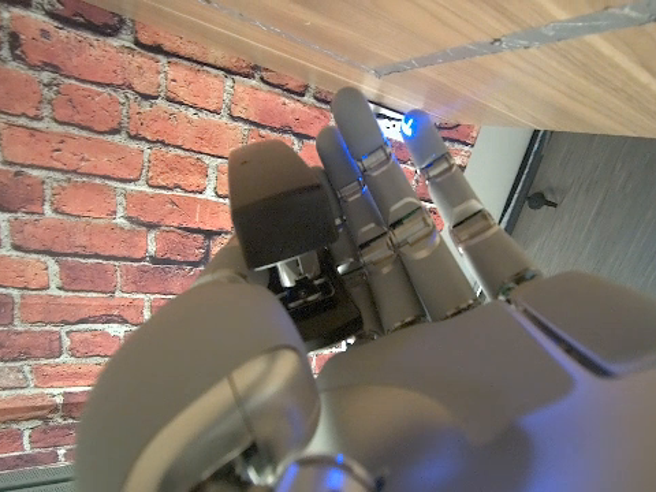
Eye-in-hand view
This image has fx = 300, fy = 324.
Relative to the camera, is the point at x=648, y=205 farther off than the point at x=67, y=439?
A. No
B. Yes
B
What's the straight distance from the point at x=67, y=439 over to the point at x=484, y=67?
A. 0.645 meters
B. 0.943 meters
B
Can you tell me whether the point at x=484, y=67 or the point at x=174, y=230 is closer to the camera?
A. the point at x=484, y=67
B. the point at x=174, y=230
A
